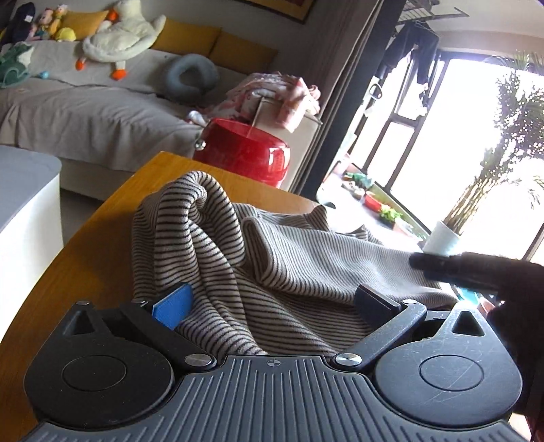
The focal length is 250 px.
**Question:** Any idea how far pixel column 315, row 180 is from pixel column 454, row 195?
Options: 4.66 m | 2.76 m | 0.96 m | 1.63 m
**Answer:** 1.63 m

**Question:** distance from camera to pixel column 425, row 92?
Options: 4.21 m | 2.35 m | 7.53 m | 13.47 m
**Answer:** 2.35 m

**Question:** depth from camera for pixel column 379, row 426
Options: 0.08 m | 0.17 m | 0.04 m
**Answer:** 0.04 m

**Question:** How far back from pixel column 315, row 180 is pixel column 416, row 235 along the optical axis?
Options: 0.56 m | 1.05 m | 1.97 m
**Answer:** 0.56 m

**Question:** At what distance from the camera does pixel column 454, row 195 appear?
Options: 5.66 m | 2.06 m | 1.25 m | 3.41 m
**Answer:** 2.06 m

**Question:** Which of pixel column 358, row 354 or pixel column 376, row 205 is the shorter distance from the camera?
Options: pixel column 358, row 354 | pixel column 376, row 205
**Answer:** pixel column 358, row 354

**Question:** Please give distance of pixel column 379, row 426 from pixel column 425, row 92.
Options: 3.37 m | 1.34 m | 5.33 m | 2.12 m
**Answer:** 3.37 m

